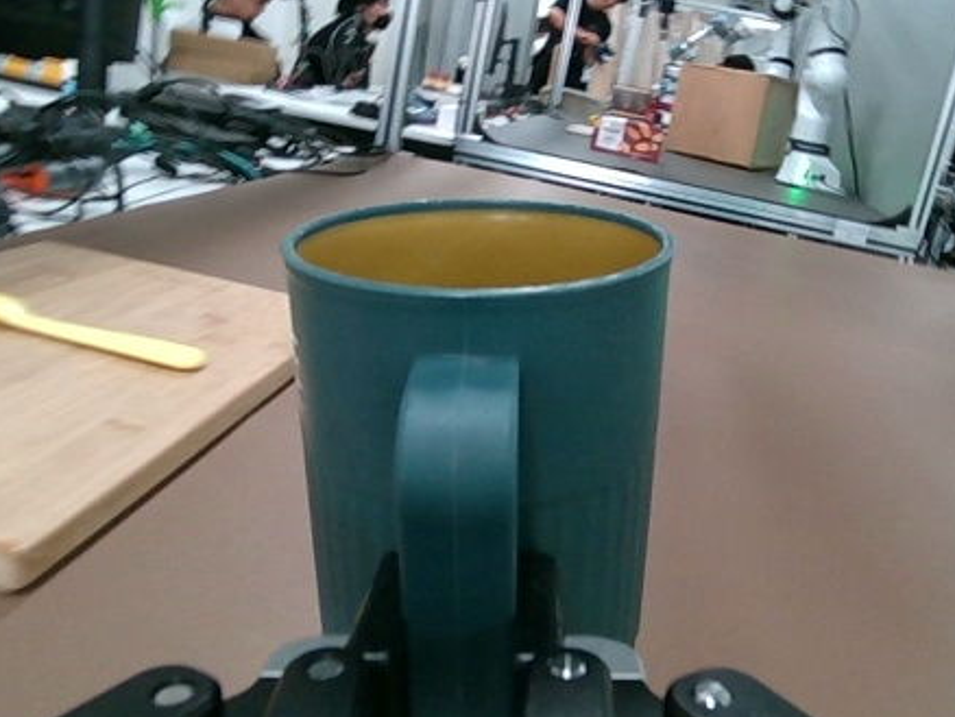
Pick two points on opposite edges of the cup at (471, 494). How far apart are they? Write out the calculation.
Real span ≈ 6.5 cm
Edges: (310, 494), (648, 494)
Span in pixels = 648 - 310 = 338 px
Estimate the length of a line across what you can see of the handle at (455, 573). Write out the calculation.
Real span ≈ 1.7 cm
Edges: (402, 573), (515, 573)
Span in pixels = 515 - 402 = 113 px
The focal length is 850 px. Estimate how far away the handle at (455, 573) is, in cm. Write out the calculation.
Depth = focal length * real span / span in pixels = 850 * 1.7 / 113 = 12.8 cm
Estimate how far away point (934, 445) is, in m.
0.599
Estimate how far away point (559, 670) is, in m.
0.116
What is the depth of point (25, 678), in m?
0.251
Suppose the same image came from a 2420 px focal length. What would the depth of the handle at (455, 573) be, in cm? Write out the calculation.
Depth = focal length * real span / span in pixels = 2420 * 1.7 / 113 = 36.4 cm
